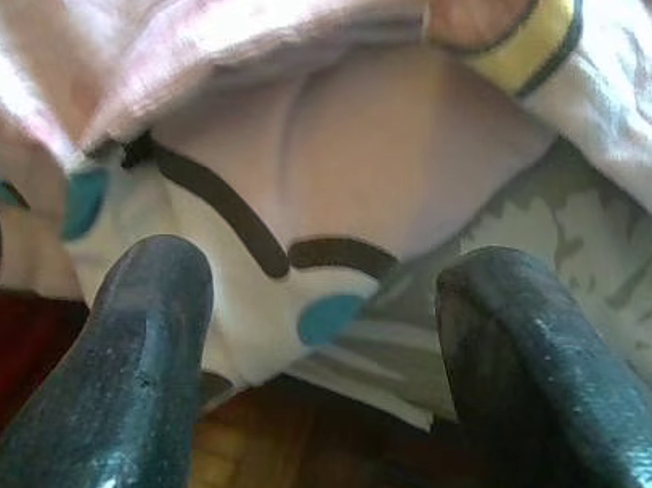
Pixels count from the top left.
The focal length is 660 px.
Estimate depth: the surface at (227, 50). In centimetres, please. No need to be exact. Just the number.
19
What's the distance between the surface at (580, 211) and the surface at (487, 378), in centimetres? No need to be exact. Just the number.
16
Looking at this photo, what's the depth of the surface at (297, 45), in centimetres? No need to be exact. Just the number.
19
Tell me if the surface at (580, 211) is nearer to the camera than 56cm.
Yes.
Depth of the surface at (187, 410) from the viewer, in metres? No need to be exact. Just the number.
0.07
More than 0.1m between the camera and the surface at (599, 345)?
No.
